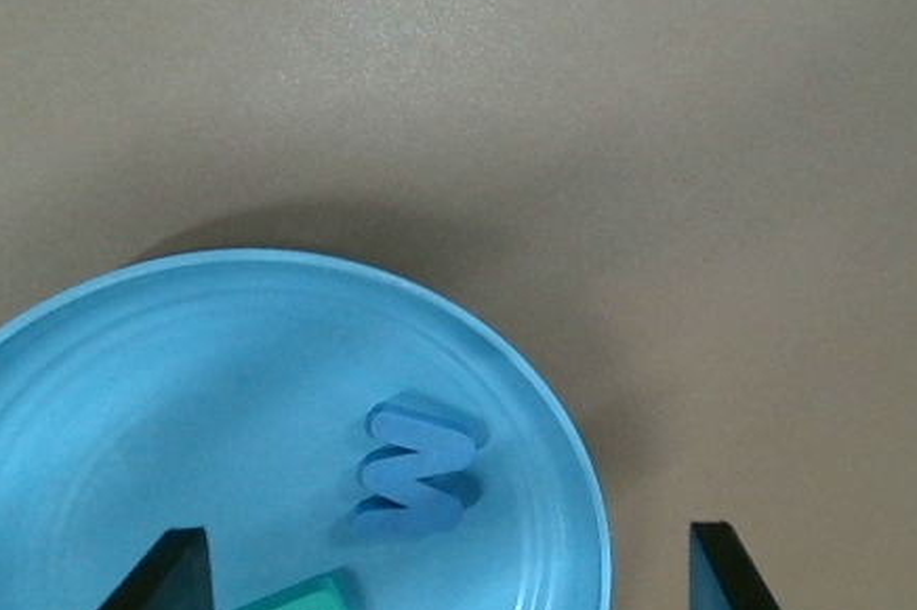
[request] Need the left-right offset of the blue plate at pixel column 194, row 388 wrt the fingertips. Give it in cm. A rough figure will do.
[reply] left by 8
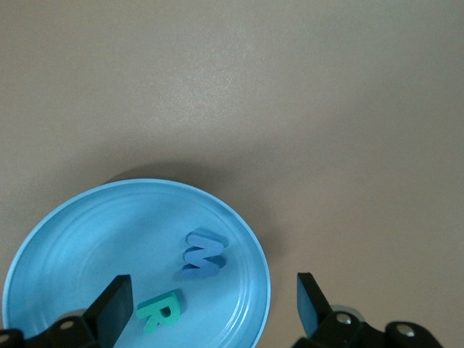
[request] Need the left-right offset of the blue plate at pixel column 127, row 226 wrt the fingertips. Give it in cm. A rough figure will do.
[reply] left by 7
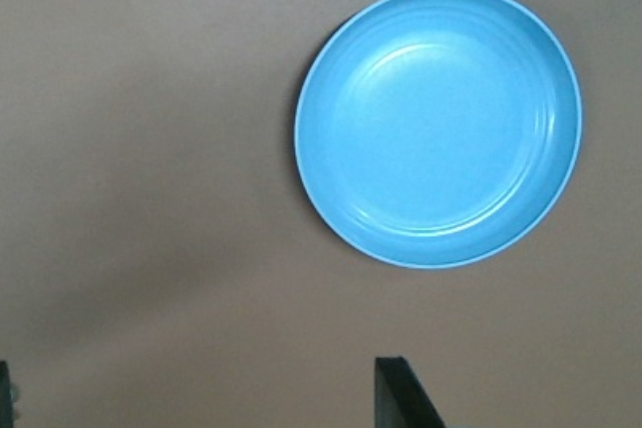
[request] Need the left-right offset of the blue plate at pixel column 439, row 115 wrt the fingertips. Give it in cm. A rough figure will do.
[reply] right by 16
